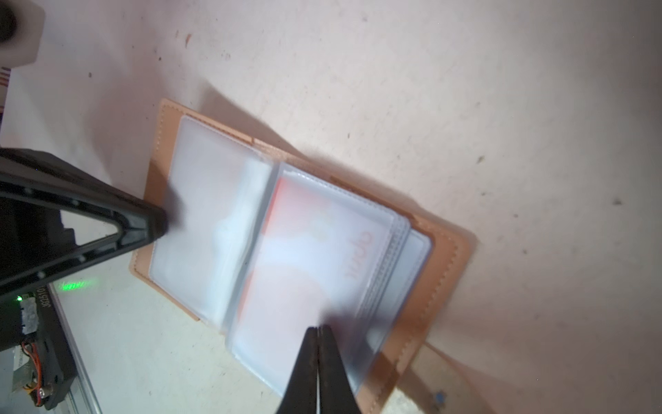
Operator: Is the spot at (x=142, y=148) in excess of 0.3 m from the lens? Return a boolean.
Robot: False
Operator: From this vantage point, how far off is the spot at (x=89, y=358) (meters)? Reply in plain English.
Robot: Judging by eye, the spot at (x=89, y=358) is 0.222 m from the camera.
Operator: For my depth test, please say which of the spot at (x=211, y=70) and the spot at (x=287, y=313) is the farther object. Reply in plain English.
Robot: Comparing the spot at (x=287, y=313) and the spot at (x=211, y=70), the more distant object is the spot at (x=211, y=70).
Operator: Range to the spot at (x=395, y=146) (meters)? Reply in plain English.
Robot: The distance from the camera to the spot at (x=395, y=146) is 0.090 m.
Operator: Who is nearer to the camera, the spot at (x=544, y=27) or the spot at (x=253, y=125)? Reply in plain English.
Robot: Out of the spot at (x=544, y=27) and the spot at (x=253, y=125), closest to the camera is the spot at (x=544, y=27).
Operator: What's the length of the vector from the spot at (x=544, y=27) to the spot at (x=211, y=70) (meters)? Reply in plain English.
Robot: The distance of the spot at (x=544, y=27) from the spot at (x=211, y=70) is about 0.145 m.
